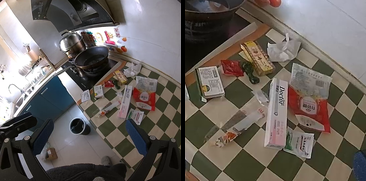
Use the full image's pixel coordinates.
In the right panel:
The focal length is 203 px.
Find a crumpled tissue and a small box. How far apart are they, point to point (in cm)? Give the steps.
Crumpled tissue: pixel (282, 50), depth ~ 71.1 cm
Small box: pixel (210, 82), depth ~ 55.1 cm
Offset in the image plane ~ 24.4 cm
Depth offset = 71.1 - 55.1 = 16.0 cm
Distance = sqrt(offset in the image plane**2 + depth offset**2) = sqrt(24.4**2 + 16.0**2) = 29.2 cm
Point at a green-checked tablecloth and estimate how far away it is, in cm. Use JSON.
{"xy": [300, 177], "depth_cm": 50.2}
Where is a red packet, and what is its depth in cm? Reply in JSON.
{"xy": [232, 67], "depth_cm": 62.0}
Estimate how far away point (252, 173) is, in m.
0.472
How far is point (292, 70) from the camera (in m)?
0.689
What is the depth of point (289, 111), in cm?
60.8
